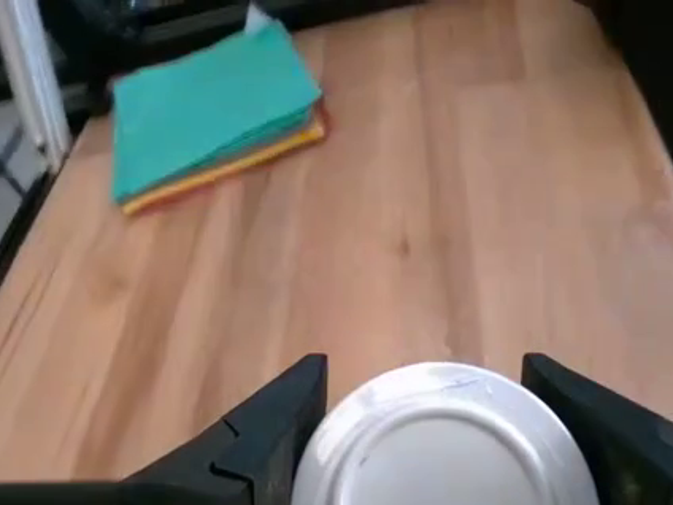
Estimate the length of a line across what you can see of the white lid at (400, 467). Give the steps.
Actual size ≈ 4.1 cm
Opposite edges: (299, 467), (586, 467)
Size in pixels = 586 − 299 = 287 px
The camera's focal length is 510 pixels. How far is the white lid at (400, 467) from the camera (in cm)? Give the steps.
Depth = focal length × actual size / size in pixels = 510 × 4.1 / 287 = 7.3 cm
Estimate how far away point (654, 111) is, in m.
0.124
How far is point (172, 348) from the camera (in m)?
0.244
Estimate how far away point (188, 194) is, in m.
0.307
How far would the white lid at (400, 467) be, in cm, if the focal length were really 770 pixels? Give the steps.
Depth = focal length × actual size / size in pixels = 770 × 4.1 / 287 = 11.0 cm
